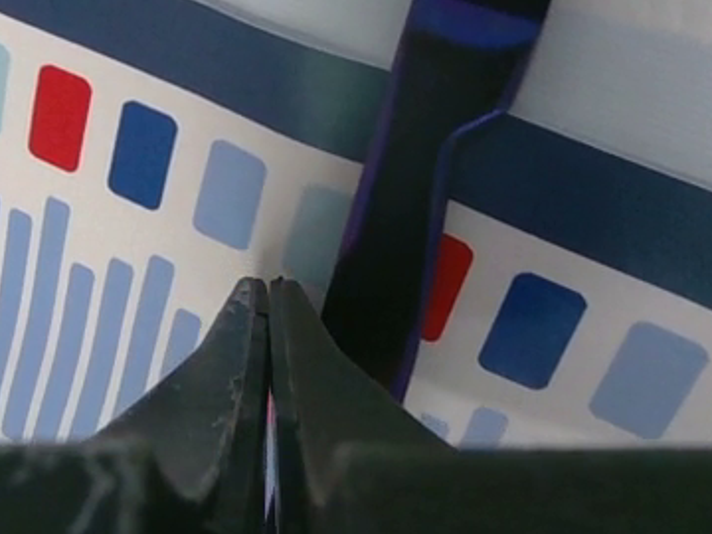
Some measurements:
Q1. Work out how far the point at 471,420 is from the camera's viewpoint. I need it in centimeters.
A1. 15.2 centimeters or so.

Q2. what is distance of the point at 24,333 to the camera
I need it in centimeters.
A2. About 18.2 centimeters from the camera.

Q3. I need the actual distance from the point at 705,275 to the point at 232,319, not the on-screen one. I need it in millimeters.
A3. That's roughly 69 millimeters.

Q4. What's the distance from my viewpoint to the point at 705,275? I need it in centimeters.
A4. 13.0 centimeters, roughly.

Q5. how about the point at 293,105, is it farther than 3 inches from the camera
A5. yes

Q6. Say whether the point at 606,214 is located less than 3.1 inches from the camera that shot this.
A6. no

